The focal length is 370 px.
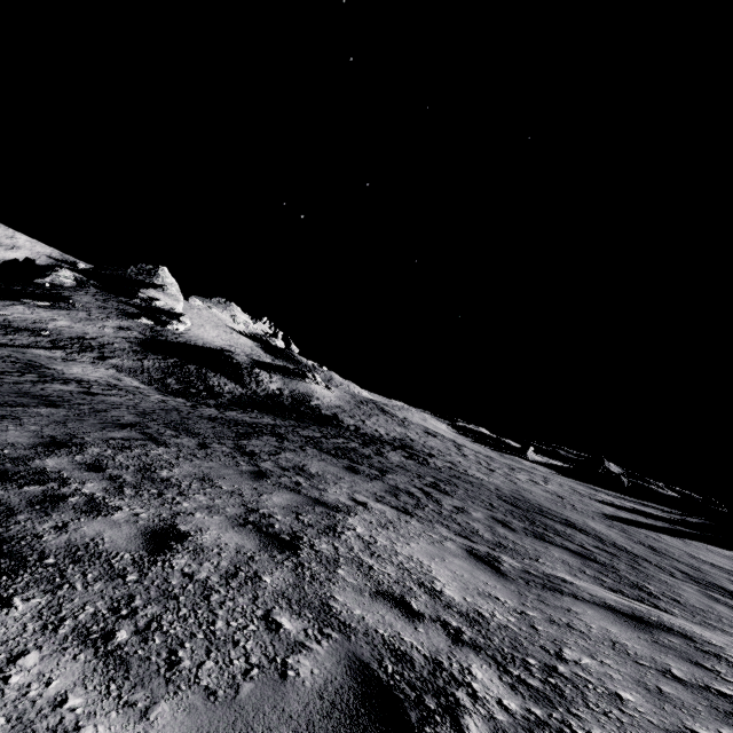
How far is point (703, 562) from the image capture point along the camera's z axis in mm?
12008

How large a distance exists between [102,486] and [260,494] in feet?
6.73

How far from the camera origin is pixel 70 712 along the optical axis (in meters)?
1.31

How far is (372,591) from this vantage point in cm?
297

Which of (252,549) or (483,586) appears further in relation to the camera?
(483,586)

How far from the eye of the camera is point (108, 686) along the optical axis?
1474mm

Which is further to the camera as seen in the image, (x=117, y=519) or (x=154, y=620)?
(x=117, y=519)

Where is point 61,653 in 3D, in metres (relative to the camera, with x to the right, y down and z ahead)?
(-1.32, 1.24, 1.59)

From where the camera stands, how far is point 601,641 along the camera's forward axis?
3.19 m

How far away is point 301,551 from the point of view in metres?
3.51

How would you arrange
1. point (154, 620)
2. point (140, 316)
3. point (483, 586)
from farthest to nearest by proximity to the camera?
point (140, 316), point (483, 586), point (154, 620)

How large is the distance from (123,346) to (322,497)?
3725 centimetres

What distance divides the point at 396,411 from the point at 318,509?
49870 mm

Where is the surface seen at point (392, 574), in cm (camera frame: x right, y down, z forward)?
(25, 199, 351)

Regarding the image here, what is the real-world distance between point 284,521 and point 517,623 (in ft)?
8.54

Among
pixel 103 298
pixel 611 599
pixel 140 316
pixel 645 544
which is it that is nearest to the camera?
pixel 611 599

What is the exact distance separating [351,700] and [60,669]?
4.07 ft

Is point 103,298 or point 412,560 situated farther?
point 103,298

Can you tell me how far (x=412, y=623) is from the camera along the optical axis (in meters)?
2.62

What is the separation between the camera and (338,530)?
4492 mm

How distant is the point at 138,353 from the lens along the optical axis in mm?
34812

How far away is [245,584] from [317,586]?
0.55 meters

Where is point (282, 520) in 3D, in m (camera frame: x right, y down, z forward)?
(-1.01, 1.85, 4.39)
